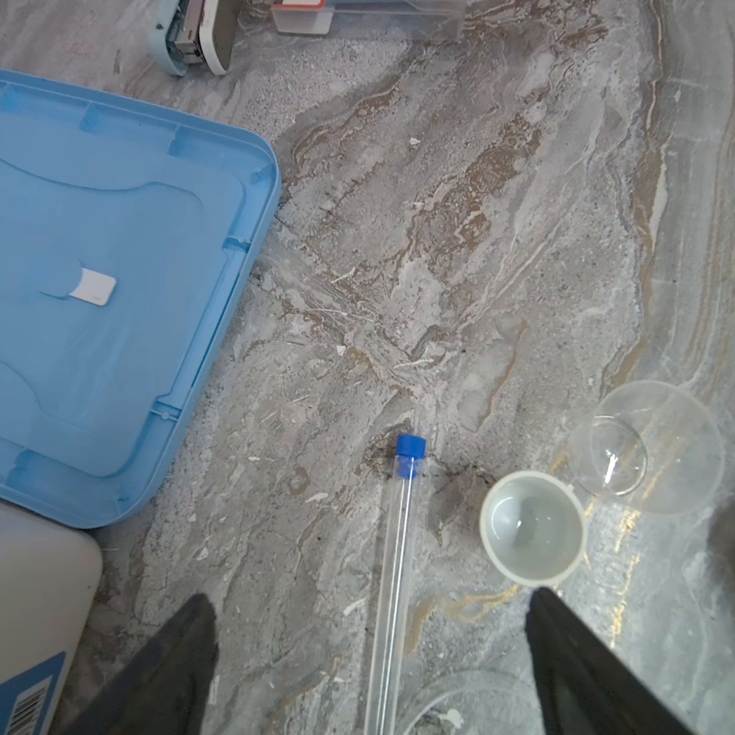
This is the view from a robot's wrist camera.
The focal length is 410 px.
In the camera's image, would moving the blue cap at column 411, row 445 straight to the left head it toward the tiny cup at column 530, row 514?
no
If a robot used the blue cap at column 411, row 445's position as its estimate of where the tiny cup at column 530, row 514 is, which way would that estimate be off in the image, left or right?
left
